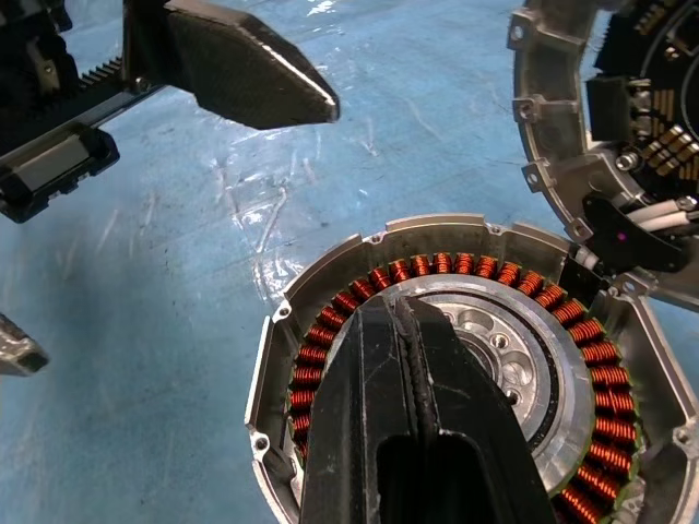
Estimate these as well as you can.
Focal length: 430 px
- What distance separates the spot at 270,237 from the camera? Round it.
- ~7 inches.
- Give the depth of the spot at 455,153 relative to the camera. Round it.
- ~8 inches.
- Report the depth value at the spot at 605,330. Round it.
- ~4 inches.
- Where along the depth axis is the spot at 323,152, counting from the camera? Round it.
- ~8 inches.
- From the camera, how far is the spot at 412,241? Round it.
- ~5 inches.
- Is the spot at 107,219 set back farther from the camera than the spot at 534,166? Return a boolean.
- True
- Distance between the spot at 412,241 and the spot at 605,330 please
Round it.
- ~2 inches.
